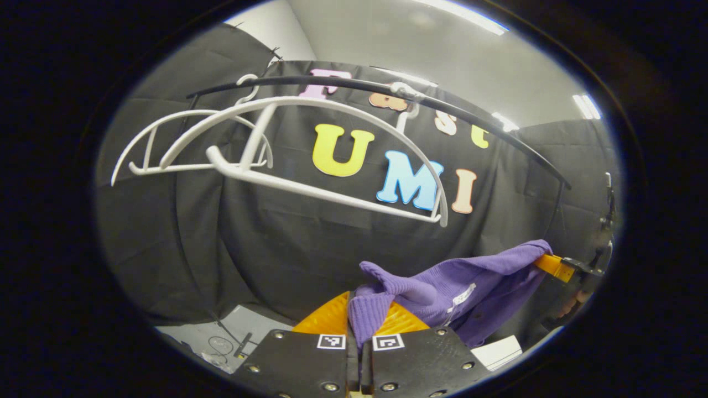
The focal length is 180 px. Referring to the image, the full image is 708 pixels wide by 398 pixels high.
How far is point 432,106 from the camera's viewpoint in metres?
0.204

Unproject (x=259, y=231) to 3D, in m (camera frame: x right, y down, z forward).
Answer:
(-0.538, 0.196, 0.894)

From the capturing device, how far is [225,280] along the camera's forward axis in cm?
82.5

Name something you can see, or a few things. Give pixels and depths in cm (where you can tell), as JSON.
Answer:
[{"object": "cable", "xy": [227, 342]}, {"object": "rail", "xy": [387, 91], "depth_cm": 20.6}, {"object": "purple knit garment", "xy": [459, 287]}, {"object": "white hanger", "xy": [310, 143]}]

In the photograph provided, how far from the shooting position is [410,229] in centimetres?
86.3

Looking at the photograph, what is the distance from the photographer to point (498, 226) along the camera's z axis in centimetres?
79.4

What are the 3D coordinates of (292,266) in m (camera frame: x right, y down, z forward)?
(-0.361, 0.432, 0.927)

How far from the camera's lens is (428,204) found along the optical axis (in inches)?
33.06

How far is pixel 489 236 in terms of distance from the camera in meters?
0.808

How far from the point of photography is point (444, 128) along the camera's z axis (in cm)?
78.5

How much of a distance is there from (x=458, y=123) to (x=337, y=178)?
2.547ft

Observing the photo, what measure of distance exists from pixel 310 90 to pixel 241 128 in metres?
0.512

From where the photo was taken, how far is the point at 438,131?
0.781 metres

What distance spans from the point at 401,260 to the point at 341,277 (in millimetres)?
365

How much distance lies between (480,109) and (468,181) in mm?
554
